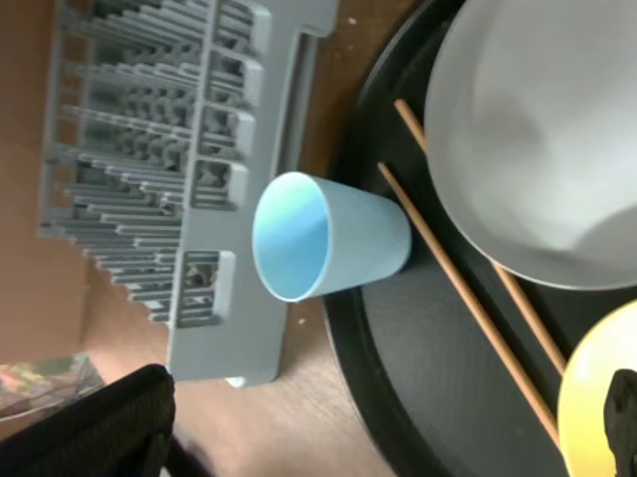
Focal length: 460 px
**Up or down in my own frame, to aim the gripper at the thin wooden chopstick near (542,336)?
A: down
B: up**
A

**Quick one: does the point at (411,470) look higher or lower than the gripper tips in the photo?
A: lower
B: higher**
A

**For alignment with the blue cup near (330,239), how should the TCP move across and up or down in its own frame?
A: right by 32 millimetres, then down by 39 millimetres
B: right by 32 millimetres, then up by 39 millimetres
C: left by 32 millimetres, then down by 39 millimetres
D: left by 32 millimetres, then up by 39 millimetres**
C

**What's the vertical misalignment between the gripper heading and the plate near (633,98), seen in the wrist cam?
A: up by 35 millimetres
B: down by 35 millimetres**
A

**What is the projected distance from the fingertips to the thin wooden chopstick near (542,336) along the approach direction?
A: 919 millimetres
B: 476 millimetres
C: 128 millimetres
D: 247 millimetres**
C

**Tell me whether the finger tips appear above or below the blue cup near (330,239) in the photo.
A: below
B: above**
A

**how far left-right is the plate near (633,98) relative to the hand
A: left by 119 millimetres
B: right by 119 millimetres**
B

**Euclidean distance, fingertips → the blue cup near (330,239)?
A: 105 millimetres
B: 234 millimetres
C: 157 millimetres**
C

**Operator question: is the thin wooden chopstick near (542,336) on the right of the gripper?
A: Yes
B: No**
A

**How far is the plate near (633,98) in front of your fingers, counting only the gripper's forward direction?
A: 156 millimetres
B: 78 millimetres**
A

